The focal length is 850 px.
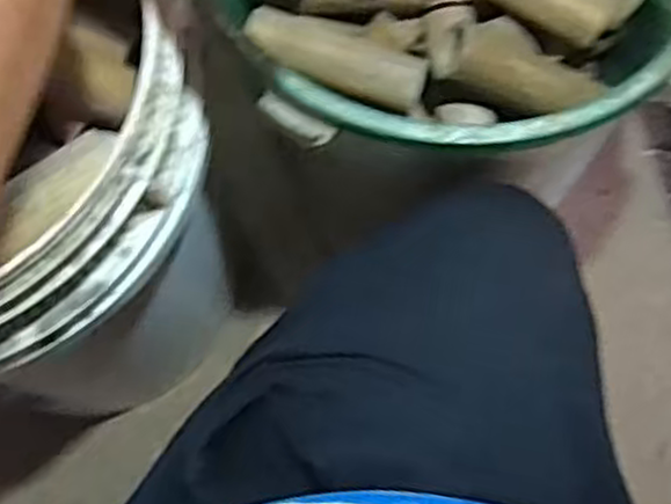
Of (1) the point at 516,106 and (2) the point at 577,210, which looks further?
(2) the point at 577,210

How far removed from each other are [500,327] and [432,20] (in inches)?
15.72

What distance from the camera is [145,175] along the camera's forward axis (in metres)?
0.599

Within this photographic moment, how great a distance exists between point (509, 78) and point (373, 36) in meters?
0.189

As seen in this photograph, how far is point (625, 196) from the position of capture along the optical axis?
1123mm

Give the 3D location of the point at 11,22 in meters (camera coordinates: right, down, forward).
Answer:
(-0.137, -0.097, 0.363)

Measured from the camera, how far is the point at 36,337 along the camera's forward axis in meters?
0.623

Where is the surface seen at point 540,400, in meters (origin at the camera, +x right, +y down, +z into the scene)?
(0.131, 0.094, 0.538)

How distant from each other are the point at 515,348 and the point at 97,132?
34.0 cm

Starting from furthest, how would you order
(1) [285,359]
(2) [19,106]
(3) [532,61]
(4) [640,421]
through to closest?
(4) [640,421]
(3) [532,61]
(1) [285,359]
(2) [19,106]

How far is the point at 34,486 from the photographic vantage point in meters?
1.059

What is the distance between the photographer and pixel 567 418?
0.552 m

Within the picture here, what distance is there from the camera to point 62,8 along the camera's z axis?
0.390 meters

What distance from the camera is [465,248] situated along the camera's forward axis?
1.899 feet

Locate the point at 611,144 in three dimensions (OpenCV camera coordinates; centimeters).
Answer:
(38.1, -14.9, 114.8)

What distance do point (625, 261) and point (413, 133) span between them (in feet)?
1.965

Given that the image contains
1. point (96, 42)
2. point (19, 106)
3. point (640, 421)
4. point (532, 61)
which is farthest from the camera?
point (640, 421)

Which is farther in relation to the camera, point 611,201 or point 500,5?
point 611,201

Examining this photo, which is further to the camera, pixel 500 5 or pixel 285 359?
pixel 500 5

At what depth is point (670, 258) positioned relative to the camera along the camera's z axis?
3.580 feet

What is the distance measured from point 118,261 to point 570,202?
703 mm

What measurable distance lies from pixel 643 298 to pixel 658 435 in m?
0.172

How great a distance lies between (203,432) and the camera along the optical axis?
0.517m
